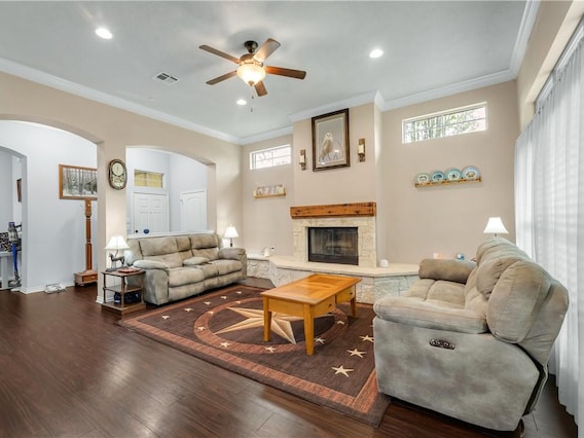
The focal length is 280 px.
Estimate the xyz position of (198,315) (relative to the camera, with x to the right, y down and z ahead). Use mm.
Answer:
(-1272, 1306, 3689)

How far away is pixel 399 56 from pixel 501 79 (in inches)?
70.2

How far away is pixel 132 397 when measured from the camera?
1.96 m

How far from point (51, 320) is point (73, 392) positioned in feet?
6.85

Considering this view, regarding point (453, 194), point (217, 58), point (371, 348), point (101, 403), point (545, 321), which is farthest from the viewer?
point (453, 194)

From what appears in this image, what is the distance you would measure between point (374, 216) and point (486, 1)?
2903 millimetres

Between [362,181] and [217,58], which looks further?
[362,181]

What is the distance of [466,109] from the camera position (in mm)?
4533

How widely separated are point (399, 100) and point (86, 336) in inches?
226

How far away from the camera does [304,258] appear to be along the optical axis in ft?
17.7

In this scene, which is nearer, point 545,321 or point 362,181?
point 545,321

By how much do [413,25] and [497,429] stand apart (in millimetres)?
3576

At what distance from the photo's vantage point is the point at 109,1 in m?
2.49

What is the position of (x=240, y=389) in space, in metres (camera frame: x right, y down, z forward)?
(-0.40, 1.30, 2.09)

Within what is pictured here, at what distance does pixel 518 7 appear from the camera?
2846 mm

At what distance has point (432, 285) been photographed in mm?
3264

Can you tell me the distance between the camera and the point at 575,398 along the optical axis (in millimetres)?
1871

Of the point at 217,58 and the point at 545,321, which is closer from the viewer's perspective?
the point at 545,321

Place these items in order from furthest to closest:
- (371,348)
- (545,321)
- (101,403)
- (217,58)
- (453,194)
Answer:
(453,194) > (217,58) > (371,348) > (101,403) > (545,321)

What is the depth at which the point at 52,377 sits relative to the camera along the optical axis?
217 centimetres

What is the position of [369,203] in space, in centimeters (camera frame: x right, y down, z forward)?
(129, -27, 474)

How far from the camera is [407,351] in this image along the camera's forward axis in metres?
1.86

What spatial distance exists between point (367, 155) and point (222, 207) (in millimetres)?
3407
